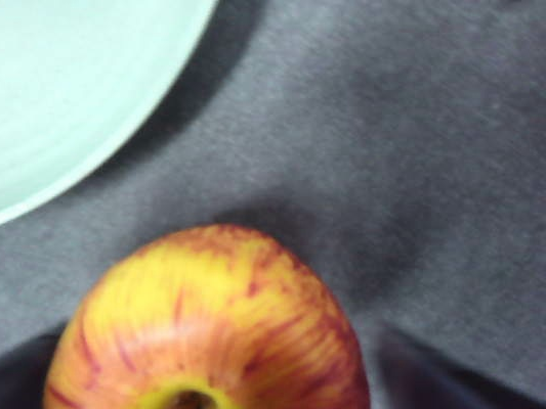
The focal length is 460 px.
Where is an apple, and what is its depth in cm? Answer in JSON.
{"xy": [209, 338], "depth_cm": 8.2}
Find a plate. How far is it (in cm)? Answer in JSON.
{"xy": [3, 101], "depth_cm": 14.0}
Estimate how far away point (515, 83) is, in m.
0.14
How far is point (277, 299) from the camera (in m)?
0.08
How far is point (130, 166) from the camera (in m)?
0.14
